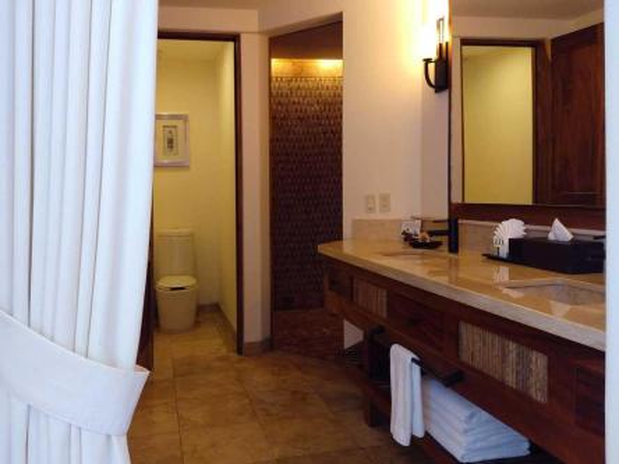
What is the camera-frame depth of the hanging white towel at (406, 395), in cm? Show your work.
Edges: (406, 348), (406, 446)
True size parallel to the image plane ≈ 33.7 cm
Size in pixels = 446 − 348 = 98 px
Focal length ≈ 510 px
Depth = focal length × true size / size in pixels = 510 × 33.7 / 98 = 175.4 cm
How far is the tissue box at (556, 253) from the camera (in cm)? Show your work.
Edges: (508, 254), (605, 257)
True size parallel to the image plane ≈ 31.7 cm
Size in pixels = √((605 − 508)² + (257 − 254)²) = 97 px
Depth = focal length × true size / size in pixels = 510 × 31.7 / 97 = 166.7 cm
